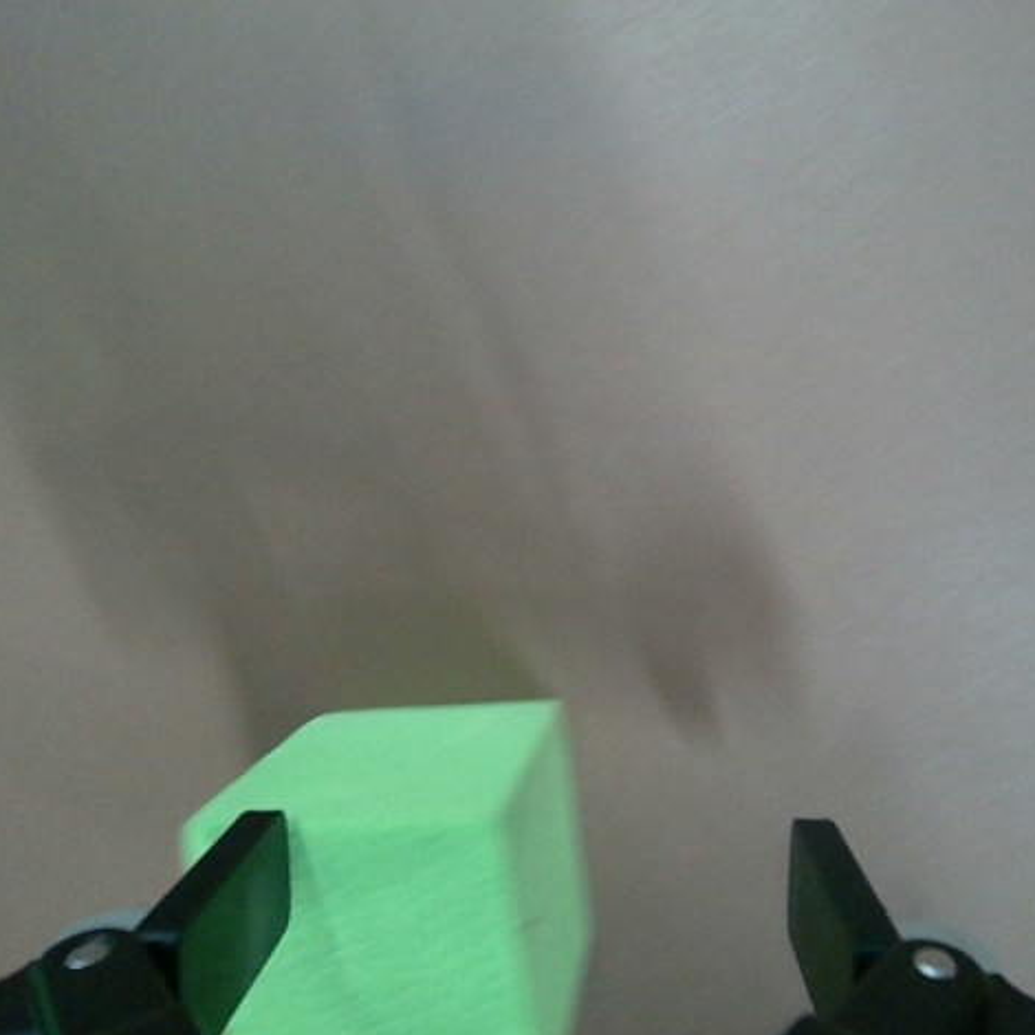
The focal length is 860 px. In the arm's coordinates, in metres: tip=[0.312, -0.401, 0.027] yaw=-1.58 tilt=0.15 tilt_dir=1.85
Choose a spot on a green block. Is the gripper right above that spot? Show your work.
Green block: at (434, 941)
Spot straight below the gripper: (541, 860)
Error right in the image ≈ -0.014 m
Error up in the image ≈ -0.005 m
Image right, in the arm's axes = (cos(yaw), sin(yaw)) = (cos(-1.58), sin(-1.58)) = (-0.009, -1.000)
Image up, in the arm's axes = (-sin(yaw), cos(yaw)) = (1.000, -0.009)
Move = error right × image right + error up × image up = -0.014 × (-0.009, -1.000) + (-0.005) × (1.000, -0.009) = (-0.005, 0.014) m
Goal = tip + move = (0.312, -0.401) + (-0.005, 0.014) = (0.307, -0.387) m
Length of the move = √((-0.005)² + 0.014²) = 0.015 m
Lined up (within 0.02 m)? 0.015 < 0.02, so yes
